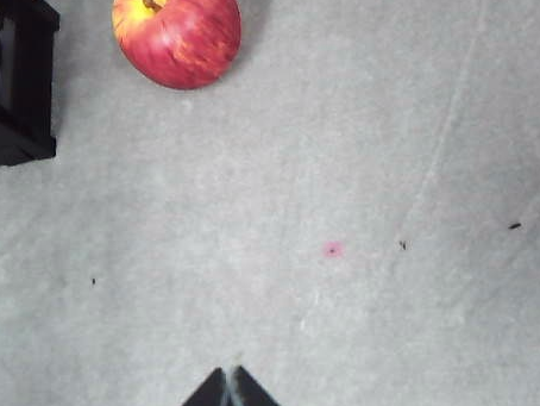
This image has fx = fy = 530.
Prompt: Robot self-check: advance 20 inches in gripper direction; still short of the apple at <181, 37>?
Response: No.

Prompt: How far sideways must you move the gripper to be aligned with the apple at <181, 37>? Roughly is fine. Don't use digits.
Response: Left by one inch.

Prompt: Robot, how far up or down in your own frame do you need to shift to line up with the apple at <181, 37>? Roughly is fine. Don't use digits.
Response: Up by three inches.

